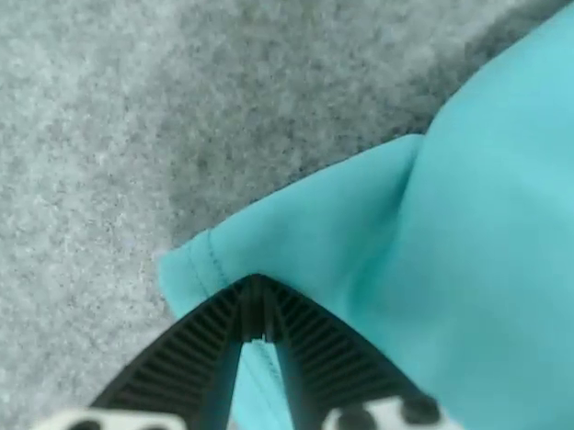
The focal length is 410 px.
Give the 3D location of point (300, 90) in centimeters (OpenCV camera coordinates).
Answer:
(0.4, -3.7, 12.2)

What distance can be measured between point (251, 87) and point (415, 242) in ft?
0.215

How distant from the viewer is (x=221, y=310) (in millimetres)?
111

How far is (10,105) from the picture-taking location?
5.46 inches

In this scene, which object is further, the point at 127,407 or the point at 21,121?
the point at 21,121

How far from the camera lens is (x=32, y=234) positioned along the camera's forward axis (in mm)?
146

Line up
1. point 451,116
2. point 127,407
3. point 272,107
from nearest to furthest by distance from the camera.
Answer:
point 127,407 < point 451,116 < point 272,107

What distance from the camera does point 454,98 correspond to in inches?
4.23

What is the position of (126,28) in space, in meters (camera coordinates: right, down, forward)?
(-0.049, -0.057, 0.128)

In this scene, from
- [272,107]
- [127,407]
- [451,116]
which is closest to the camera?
[127,407]

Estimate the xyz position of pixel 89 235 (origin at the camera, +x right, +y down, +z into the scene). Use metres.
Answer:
(-0.067, 0.007, 0.142)

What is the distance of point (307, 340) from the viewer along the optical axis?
0.326 feet

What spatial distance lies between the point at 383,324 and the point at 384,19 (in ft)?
0.282

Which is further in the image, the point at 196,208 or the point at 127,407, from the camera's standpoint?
the point at 196,208

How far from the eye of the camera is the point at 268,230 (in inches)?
4.69

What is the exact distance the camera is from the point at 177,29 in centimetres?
12.5

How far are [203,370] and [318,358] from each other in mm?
25

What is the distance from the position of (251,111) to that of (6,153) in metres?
0.087

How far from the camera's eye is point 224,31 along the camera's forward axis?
123mm

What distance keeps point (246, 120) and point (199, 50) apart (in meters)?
0.025

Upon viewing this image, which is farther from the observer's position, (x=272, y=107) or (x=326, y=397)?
(x=272, y=107)

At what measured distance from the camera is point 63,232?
0.143m

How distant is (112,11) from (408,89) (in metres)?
0.092
